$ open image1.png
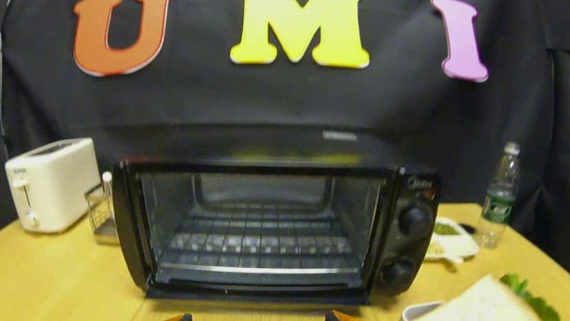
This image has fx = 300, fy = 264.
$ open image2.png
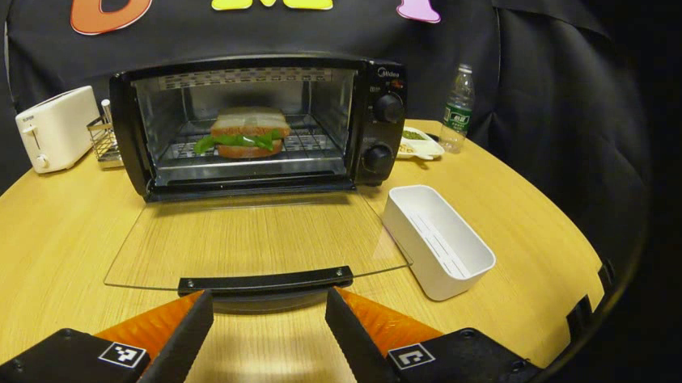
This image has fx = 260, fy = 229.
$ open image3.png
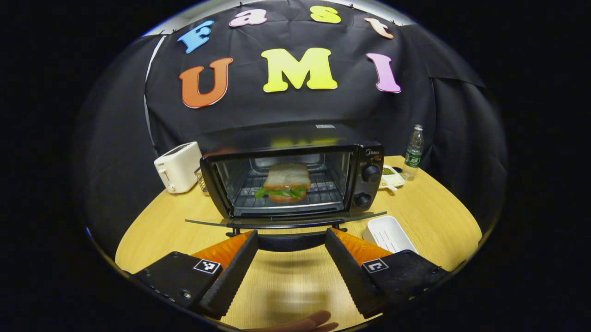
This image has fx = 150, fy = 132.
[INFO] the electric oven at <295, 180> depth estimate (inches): 12.0
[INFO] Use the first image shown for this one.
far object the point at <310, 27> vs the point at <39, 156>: point at <310, 27>
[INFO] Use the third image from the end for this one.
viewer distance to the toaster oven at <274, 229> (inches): 15.9
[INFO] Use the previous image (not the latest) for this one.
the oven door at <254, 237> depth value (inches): 10.1
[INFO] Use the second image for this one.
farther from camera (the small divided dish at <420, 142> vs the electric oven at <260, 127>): small divided dish
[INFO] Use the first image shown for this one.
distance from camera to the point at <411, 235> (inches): 10.6
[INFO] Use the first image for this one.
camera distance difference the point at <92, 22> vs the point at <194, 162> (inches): 12.9
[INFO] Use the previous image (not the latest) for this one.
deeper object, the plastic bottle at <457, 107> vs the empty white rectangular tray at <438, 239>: plastic bottle
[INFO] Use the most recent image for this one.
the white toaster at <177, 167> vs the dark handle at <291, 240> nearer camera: dark handle
